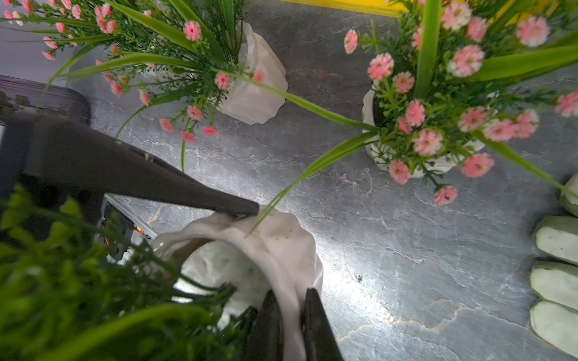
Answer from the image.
**Question:** What is the depth value of the surface at x=316, y=140? Tell me briefly.
**Answer:** Close to 268mm.

**Question:** How far into the scene is the surface at x=155, y=28, counting from the camera? Tell me briefly.
**Answer:** It's 157mm away.

**Question:** How far apart, point to point, are the surface at x=532, y=65 and the surface at x=273, y=332? Tell me briefly.
**Answer:** Roughly 131mm in a straight line.

**Question:** From where the camera sits, does the surface at x=262, y=177 lie nearer than the surface at x=400, y=276?
**Answer:** No

**Question:** Compute the depth of the surface at x=532, y=65 in camera coordinates. Tell me briefly.
**Answer:** It's about 83mm away.

